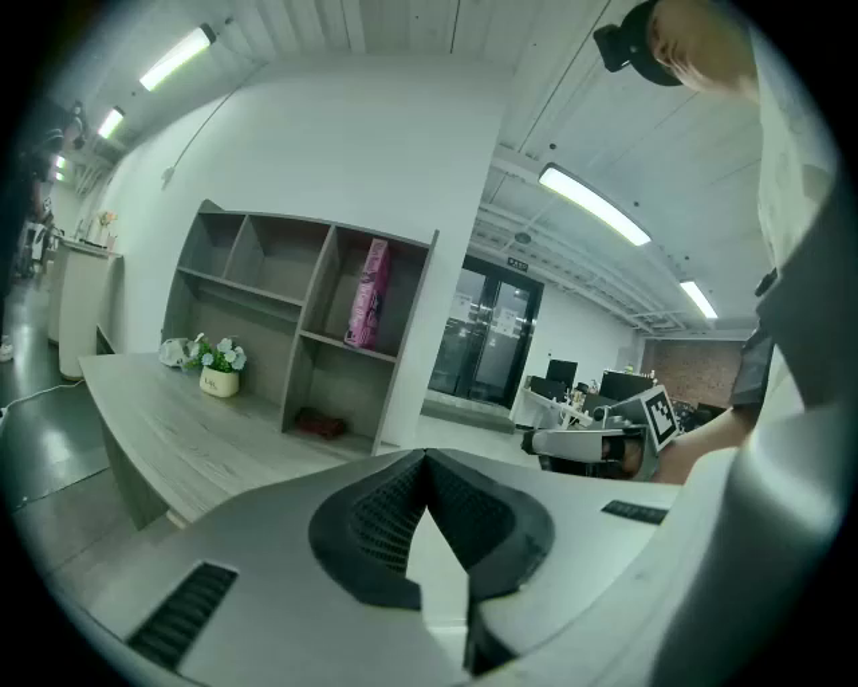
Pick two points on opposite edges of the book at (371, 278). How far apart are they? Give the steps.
Real size ≈ 24.2 cm
Endpoints: (358, 346), (380, 239)
Apparent size = √((380 - 358)² + (346 - 239)²) = 109 px
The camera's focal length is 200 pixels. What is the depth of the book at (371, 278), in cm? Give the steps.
Distance from the camera = focal length × real size / apparent size = 200 × 24.2 / 109 = 44.4 cm
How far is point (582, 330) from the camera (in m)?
3.504
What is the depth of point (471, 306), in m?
3.346
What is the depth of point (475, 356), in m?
3.391
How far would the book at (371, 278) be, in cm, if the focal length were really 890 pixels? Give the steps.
Distance from the camera = focal length × real size / apparent size = 890 × 24.2 / 109 = 197.6 cm
